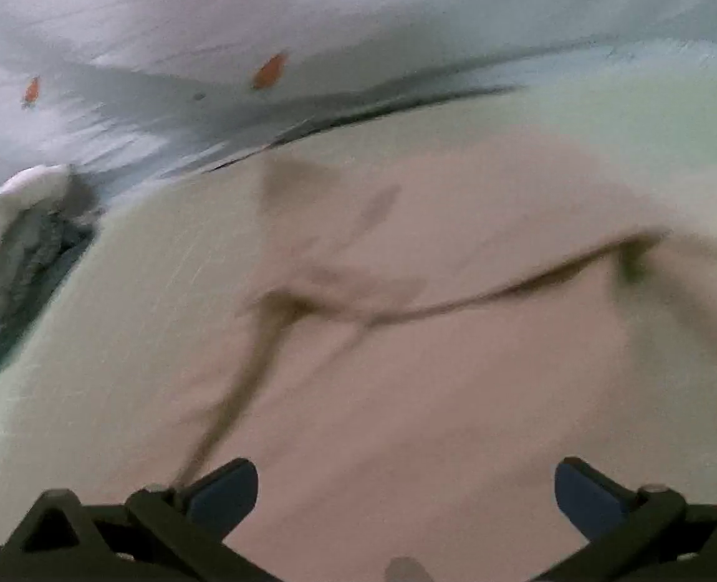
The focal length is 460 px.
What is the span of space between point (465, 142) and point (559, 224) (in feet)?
0.60

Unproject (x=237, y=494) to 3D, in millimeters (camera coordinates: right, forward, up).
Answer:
(-33, 111, -53)

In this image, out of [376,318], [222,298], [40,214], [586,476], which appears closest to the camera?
[586,476]

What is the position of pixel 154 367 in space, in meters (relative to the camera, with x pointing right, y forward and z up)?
(-0.165, 0.342, -0.057)

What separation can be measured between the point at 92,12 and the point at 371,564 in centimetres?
70.1

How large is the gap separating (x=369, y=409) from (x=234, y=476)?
132 mm

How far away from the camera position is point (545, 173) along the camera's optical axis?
1.147ft

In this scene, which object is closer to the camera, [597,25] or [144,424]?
[144,424]

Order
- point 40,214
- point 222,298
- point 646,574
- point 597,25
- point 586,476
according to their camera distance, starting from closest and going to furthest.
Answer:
1. point 646,574
2. point 586,476
3. point 222,298
4. point 597,25
5. point 40,214

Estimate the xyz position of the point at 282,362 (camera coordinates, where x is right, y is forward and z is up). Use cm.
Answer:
(-4.7, 28.3, -4.4)

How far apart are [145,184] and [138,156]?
5.1 cm

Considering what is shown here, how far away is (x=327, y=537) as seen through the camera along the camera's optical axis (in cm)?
19.0

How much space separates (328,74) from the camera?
0.52 metres

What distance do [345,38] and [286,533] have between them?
0.50m

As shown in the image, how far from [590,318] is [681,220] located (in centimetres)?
11.9

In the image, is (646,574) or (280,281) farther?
(280,281)

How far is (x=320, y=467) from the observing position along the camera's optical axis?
0.721 feet

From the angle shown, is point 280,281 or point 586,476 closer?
point 586,476

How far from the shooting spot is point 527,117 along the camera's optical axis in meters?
0.44

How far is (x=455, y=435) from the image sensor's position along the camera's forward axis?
207 millimetres

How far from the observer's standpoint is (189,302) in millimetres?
393

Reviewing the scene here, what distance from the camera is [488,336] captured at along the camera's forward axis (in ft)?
0.79

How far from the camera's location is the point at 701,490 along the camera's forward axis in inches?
5.58
